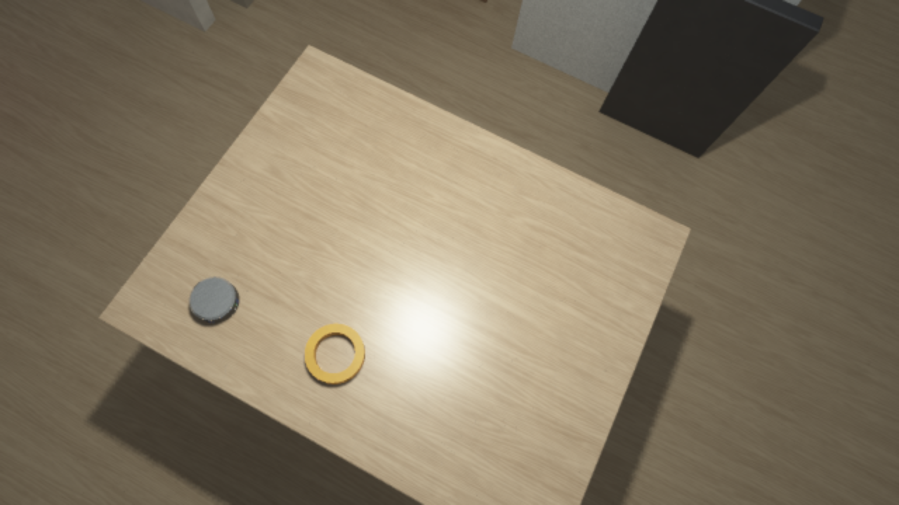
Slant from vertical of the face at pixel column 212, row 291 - 90 deg
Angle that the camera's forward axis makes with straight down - 20 deg
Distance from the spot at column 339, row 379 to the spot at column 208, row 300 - 28.8 cm
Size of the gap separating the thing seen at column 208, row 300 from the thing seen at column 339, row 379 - 15.7 cm
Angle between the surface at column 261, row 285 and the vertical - 90 deg
